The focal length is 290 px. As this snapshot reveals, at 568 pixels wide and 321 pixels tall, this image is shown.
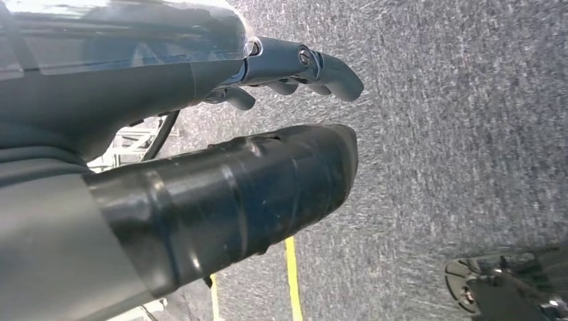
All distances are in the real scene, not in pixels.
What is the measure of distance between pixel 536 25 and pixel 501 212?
0.504 feet

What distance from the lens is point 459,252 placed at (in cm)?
27.9

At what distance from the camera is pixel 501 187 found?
25.1 cm

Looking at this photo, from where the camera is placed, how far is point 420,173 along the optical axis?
29.9 cm

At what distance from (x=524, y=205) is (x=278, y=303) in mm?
381

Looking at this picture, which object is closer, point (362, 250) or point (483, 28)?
point (483, 28)

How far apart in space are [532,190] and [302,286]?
0.318 m

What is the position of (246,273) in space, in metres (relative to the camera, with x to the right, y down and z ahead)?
(-0.071, 0.210, 0.546)

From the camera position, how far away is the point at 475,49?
0.255 meters

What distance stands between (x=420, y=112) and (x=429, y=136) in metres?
0.027

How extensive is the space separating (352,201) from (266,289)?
0.832ft

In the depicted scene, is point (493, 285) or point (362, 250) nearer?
point (493, 285)

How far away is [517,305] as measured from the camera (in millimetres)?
247

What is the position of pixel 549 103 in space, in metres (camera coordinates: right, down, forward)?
(0.206, -0.046, 0.224)

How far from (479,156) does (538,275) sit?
0.350ft

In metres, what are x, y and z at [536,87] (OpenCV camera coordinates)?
(0.200, -0.060, 0.228)

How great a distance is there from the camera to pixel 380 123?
327 millimetres

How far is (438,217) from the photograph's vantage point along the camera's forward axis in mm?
291

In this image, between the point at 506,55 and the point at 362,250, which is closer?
the point at 506,55

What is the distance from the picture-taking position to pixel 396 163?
1.041 ft

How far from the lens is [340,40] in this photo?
35.5 cm
